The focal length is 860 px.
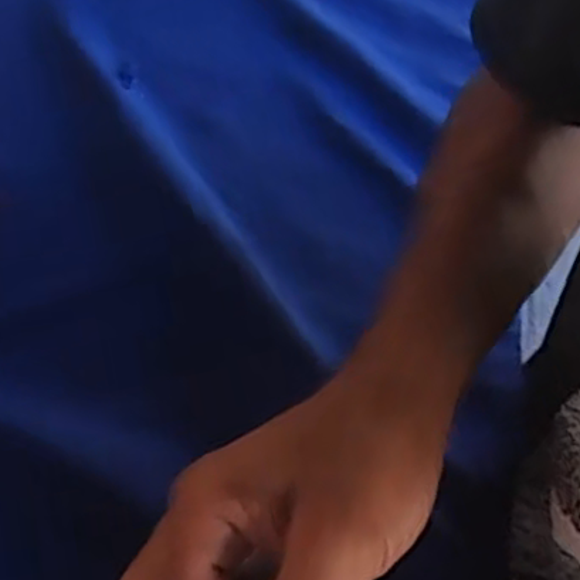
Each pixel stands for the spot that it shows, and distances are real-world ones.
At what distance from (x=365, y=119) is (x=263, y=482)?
0.324 m

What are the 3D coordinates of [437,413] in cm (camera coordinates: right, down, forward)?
(4.9, 4.1, 30.8)

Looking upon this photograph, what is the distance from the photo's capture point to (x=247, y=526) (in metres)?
0.281

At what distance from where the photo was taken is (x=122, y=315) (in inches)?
17.90

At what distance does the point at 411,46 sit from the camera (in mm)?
598

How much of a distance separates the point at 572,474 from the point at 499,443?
105 millimetres

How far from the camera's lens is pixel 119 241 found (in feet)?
1.562

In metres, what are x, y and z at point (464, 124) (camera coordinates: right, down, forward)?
(0.081, -0.079, 0.417)

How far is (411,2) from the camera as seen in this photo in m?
0.630

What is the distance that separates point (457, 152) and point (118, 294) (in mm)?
190

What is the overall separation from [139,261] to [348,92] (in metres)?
0.192

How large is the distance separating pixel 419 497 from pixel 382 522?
1.8cm

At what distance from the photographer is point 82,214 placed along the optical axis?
47.9 centimetres

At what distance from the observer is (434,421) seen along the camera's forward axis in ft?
1.000

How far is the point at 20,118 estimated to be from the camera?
0.500 meters

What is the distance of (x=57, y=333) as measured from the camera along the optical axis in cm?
43.9

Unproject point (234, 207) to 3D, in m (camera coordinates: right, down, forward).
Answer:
(-0.033, -0.048, 0.501)
